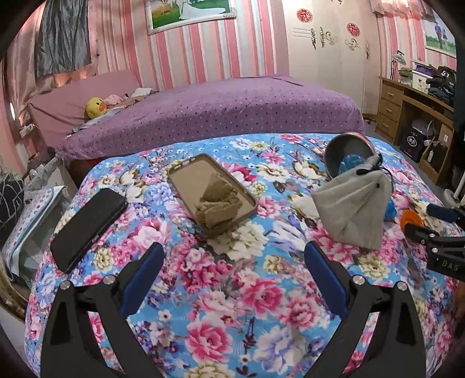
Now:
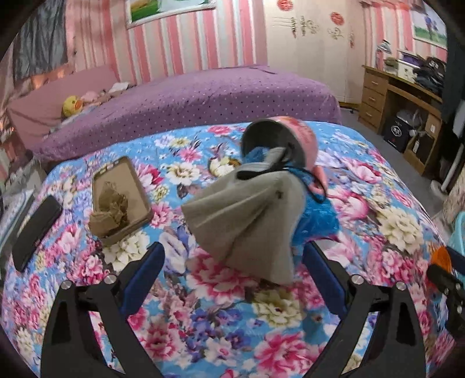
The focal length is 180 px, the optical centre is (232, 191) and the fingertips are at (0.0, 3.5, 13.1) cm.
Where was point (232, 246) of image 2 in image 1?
[347, 224]
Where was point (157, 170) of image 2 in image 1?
[246, 169]
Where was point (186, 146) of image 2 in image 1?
[267, 149]
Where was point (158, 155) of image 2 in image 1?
[241, 155]
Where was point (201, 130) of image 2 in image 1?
[275, 137]
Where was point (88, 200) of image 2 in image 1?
[166, 194]
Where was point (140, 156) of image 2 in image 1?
[220, 155]
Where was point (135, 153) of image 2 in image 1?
[212, 152]
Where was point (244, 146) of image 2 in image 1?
[326, 153]
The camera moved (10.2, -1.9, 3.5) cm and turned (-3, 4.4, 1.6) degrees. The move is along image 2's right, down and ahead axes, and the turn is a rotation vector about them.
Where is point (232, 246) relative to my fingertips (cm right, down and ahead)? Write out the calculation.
Match in image 1: (347, 224)
Lens distortion: too large to triangulate
Depth by eye: about 12.1 cm
Right of the camera: about 0.0 cm
Down from the camera: about 3.9 cm
From the fingertips = (right, down, depth) - fingertips = (0.0, 3.9, 12.1) - (0.0, 3.5, 13.1) = (0.0, 0.4, -1.0) cm
Would the fingertips close on that exact spot? yes
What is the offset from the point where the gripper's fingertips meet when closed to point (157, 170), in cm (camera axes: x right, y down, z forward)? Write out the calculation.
Match in image 1: (246, 169)
Lens distortion: too large to triangulate
Depth by eye: about 22.9 cm
Right of the camera: about -10.3 cm
Down from the camera: about -2.8 cm
From the fingertips = (right, down, depth) - fingertips = (-10.3, -2.8, 22.9) - (0.0, 3.5, 13.1) = (-10.3, -6.3, 9.8) cm
Would the fingertips close on that exact spot? no
